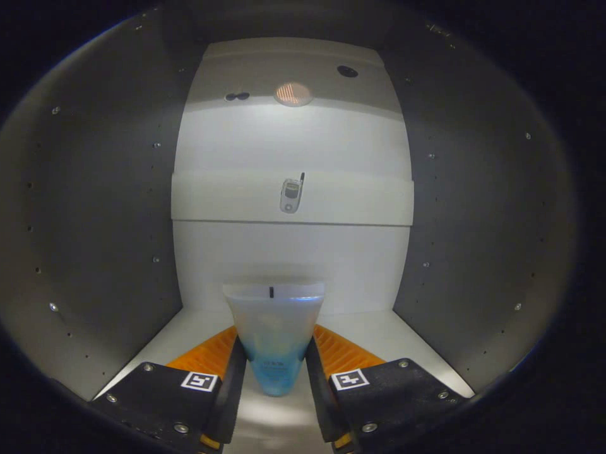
What is the distance between the camera and the phone at 291,195? [m] Leave out the unit. 0.258
Let me know the depth of the point at 309,184. [m] Leave out the unit. 0.260
Is the camera closer to the point at 170,299 than to the tube at 274,333? (yes/no) No
What depth does the camera see the point at 378,145 at? [m] Leave out the unit. 0.269
